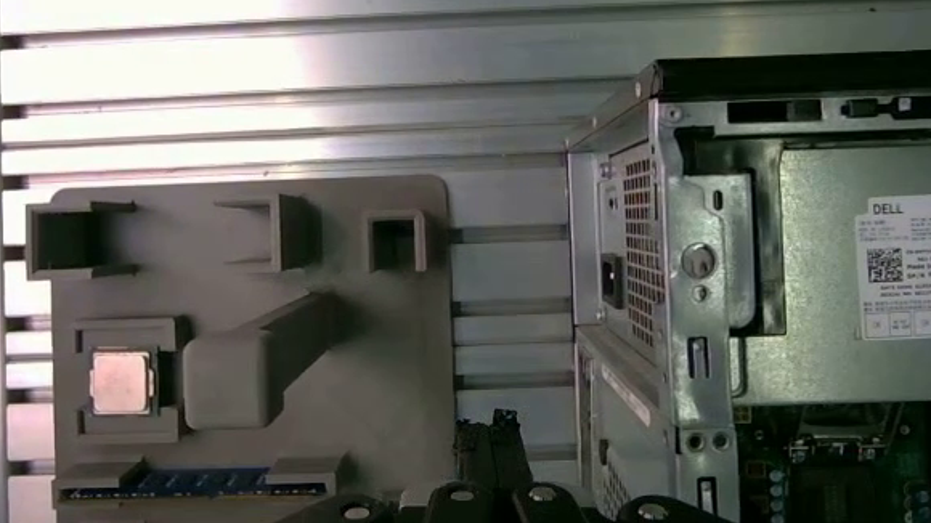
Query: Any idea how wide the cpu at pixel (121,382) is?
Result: approx. 1.3 inches
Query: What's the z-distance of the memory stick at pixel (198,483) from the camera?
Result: approx. 12.8 inches
